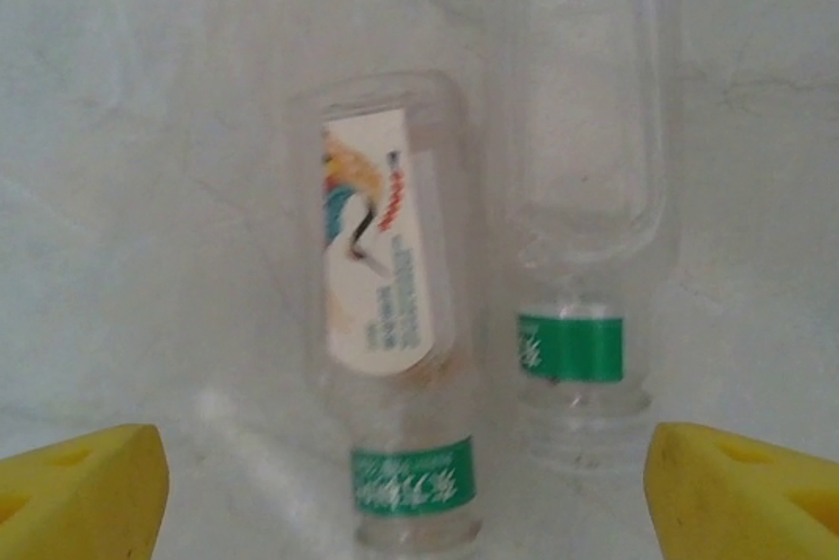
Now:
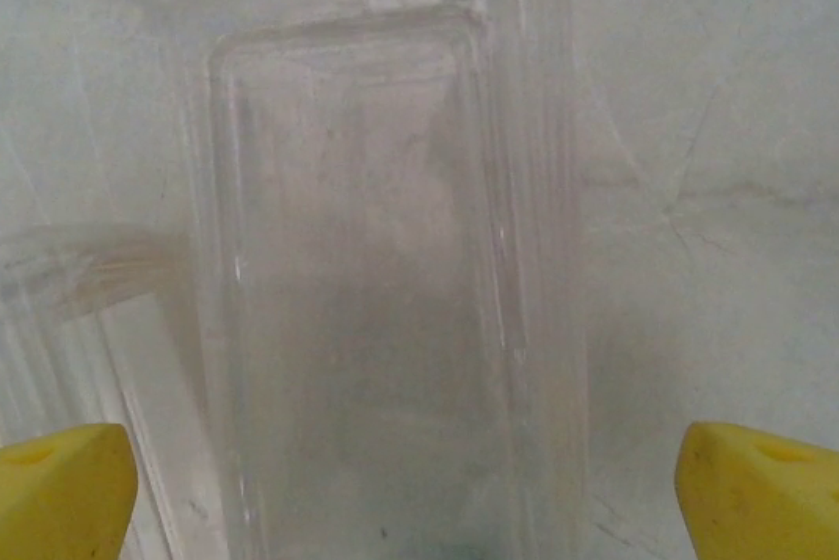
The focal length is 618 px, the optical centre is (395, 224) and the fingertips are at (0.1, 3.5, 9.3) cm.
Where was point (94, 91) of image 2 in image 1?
[368, 22]
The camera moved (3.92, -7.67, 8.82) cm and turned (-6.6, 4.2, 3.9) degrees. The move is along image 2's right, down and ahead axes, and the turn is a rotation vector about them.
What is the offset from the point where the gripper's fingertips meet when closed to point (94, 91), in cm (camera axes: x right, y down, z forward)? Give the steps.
In image 1: (368, 22)
Lens distortion: small
Without the rotation = (368, 22) rotated by (6.6, -4.2, -3.9) degrees = (303, -58)
Parallax in x = 303 - 94 = 209 px
Pixels from centre = 303 - 395 = -92 px
Depth = (focal length * move right - pixels from centre * move ahead) / parallax = (618 * 3.92 - (-92) * 8.82) / 209 = (2422.56 - (-811.44)) / 209 = 3234 / 209 = 15.5 cm
Right of the camera = (x - centre x) * depth / focal length = (94 - 395) * 15.5 / 618 = -7.5 cm
Down from the camera = (y - centre y) * depth / focal length = (91 - 224) * 15.5 / 618 = -3.3 cm
Offset = (right, down, depth) - fingertips = (-7.5, -3.3, 15.5) - (0.1, 3.5, 9.3) = (-7.6, -6.8, 6.2) cm
Between the fingers? no
